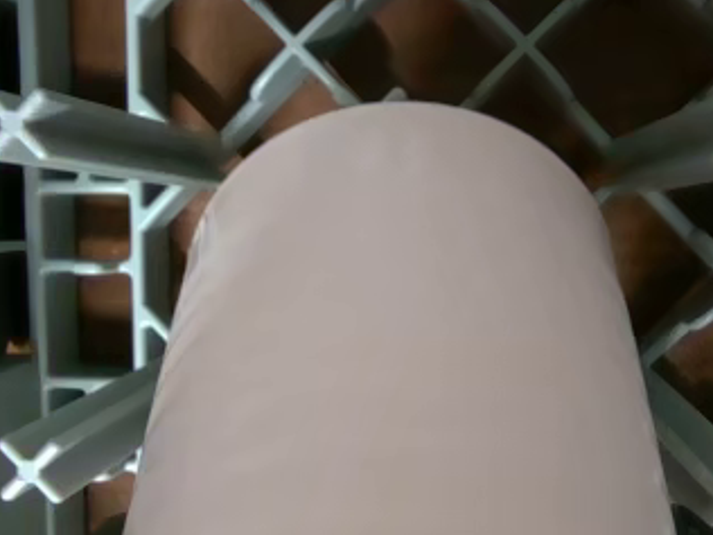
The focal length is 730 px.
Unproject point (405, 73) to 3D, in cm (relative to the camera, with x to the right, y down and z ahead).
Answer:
(1.3, -5.0, 19.1)

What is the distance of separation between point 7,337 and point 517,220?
0.15m

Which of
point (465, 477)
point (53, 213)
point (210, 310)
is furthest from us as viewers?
point (53, 213)

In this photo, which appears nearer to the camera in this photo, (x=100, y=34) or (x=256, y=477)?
(x=256, y=477)

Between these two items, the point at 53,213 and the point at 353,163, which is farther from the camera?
the point at 53,213

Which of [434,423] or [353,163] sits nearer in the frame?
[434,423]

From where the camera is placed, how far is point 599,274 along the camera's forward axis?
97mm

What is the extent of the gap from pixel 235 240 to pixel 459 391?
0.126ft

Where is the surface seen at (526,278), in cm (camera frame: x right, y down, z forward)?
(2.1, 0.1, 8.8)

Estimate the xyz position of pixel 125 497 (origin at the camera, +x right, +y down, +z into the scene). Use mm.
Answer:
(-66, 66, 211)

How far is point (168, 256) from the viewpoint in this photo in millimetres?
201

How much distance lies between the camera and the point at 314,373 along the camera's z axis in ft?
0.26

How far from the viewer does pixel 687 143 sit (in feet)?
0.38

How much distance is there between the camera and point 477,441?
0.239ft

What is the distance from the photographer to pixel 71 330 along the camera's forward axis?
20.5cm

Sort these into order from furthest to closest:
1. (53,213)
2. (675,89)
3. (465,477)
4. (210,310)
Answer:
(53,213) > (675,89) > (210,310) > (465,477)

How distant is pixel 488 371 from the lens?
0.256ft

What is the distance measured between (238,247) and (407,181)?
0.02 m

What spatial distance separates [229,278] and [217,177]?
0.09 m

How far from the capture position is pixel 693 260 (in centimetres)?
18.0

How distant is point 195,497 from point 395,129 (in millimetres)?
54

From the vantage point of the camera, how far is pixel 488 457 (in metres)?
0.07
